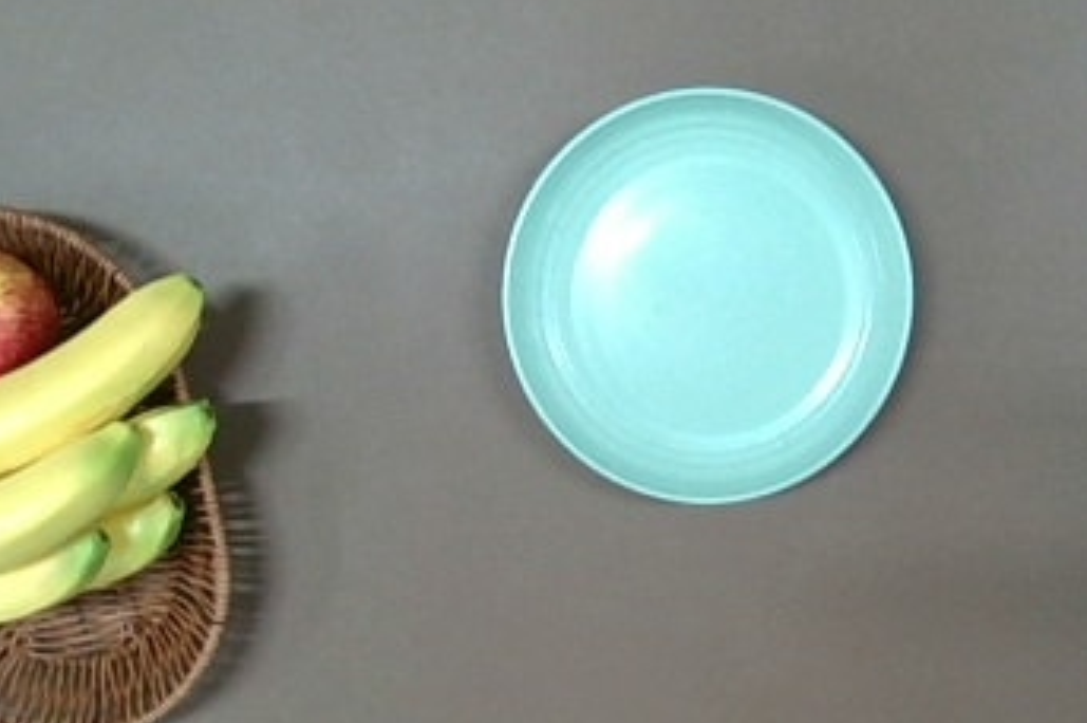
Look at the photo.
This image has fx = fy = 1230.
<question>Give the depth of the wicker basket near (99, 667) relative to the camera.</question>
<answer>65.7 centimetres.</answer>
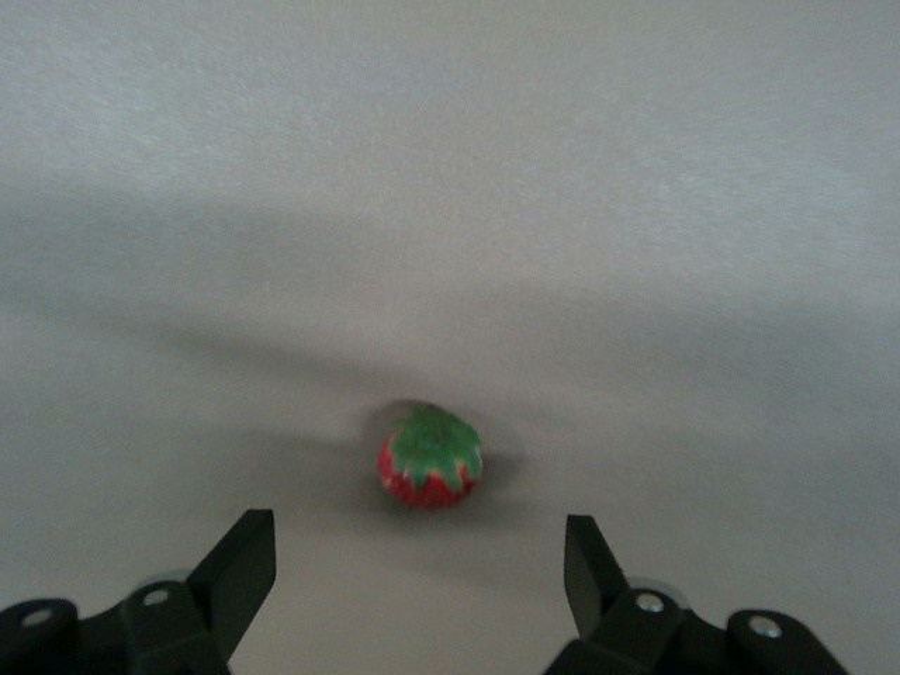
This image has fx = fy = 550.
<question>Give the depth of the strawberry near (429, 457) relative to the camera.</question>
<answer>16.7 centimetres.</answer>
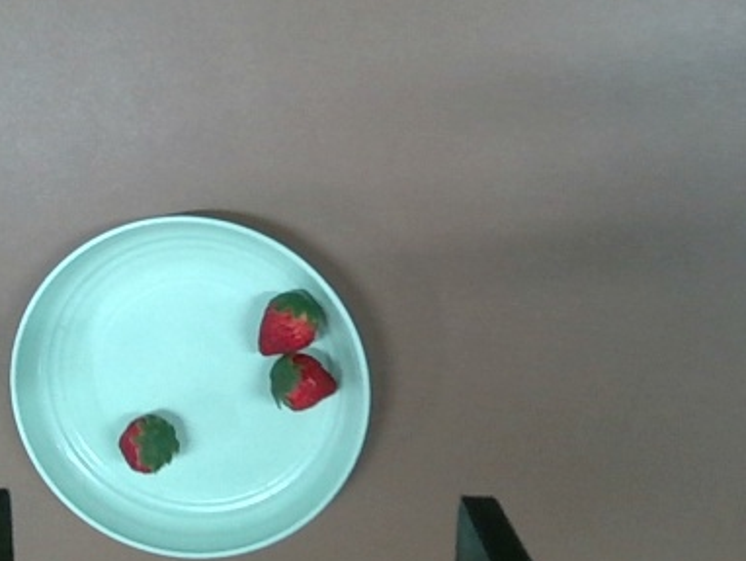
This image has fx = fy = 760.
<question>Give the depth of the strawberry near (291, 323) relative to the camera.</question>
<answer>39.6 centimetres.</answer>
